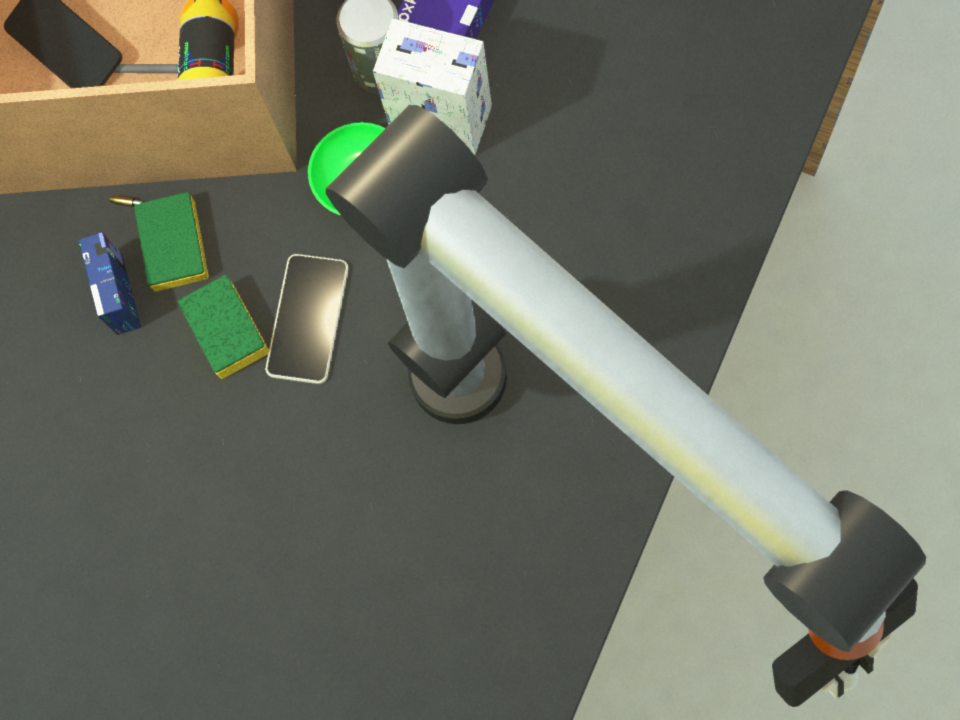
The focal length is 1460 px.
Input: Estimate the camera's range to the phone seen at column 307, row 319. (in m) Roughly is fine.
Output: 1.6
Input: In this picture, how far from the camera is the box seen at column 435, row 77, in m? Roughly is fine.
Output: 1.5
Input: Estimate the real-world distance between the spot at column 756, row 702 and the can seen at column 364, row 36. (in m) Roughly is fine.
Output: 1.2
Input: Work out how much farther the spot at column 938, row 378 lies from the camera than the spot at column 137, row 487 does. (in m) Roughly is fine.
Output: 0.8
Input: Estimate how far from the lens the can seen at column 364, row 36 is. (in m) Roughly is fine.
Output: 1.5
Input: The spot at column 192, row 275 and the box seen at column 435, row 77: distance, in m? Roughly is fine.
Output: 0.3
